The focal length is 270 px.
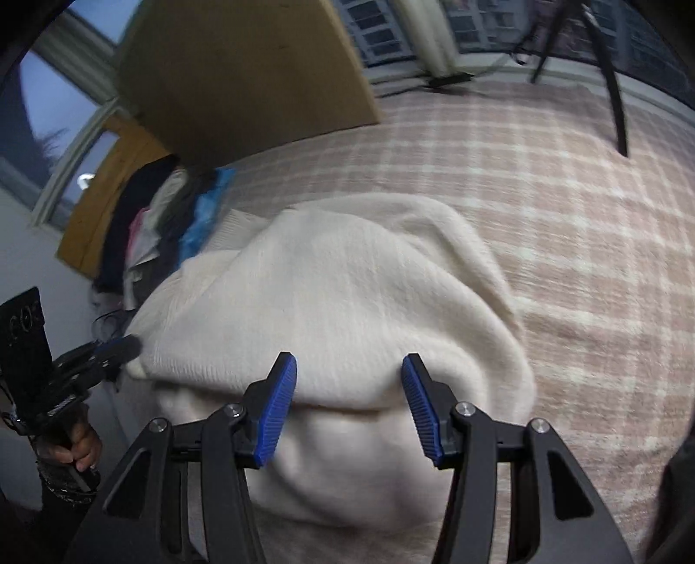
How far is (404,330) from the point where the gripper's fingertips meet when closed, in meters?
0.034

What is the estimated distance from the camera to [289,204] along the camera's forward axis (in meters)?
0.309

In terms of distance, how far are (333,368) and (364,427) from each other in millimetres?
37

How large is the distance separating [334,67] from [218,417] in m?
0.342

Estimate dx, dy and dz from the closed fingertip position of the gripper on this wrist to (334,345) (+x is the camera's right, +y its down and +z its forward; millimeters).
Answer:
(-9, -7, 11)

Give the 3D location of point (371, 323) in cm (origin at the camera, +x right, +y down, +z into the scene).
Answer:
(1.2, 1.8, 14.4)

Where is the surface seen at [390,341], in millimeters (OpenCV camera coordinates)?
(22, 26, 137)

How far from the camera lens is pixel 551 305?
143mm

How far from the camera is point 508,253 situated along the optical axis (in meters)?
0.171

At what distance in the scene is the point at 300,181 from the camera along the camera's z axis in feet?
1.046

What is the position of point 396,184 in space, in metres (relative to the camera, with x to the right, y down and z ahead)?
(0.048, -0.105, 0.246)

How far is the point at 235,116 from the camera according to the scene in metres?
0.342

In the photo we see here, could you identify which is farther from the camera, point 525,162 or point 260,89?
point 260,89

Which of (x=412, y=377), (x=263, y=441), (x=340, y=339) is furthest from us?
(x=340, y=339)

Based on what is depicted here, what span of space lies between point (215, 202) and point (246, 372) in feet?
1.234

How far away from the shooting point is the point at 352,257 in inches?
6.22

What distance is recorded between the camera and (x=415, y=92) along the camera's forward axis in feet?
0.970

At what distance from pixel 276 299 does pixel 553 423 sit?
0.195 m

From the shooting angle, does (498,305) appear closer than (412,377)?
No

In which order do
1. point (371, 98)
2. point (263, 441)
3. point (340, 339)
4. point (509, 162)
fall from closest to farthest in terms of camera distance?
point (263, 441)
point (340, 339)
point (509, 162)
point (371, 98)

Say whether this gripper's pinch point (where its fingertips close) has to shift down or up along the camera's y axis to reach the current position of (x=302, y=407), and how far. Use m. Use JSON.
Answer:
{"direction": "down", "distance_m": 0.028}

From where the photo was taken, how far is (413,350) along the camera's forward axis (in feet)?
0.432

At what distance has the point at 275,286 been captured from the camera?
168 millimetres

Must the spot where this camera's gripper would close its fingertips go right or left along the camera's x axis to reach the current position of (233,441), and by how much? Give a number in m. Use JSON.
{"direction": "left", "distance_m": 0.034}

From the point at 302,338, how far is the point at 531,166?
0.797ft

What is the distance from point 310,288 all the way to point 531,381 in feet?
0.474
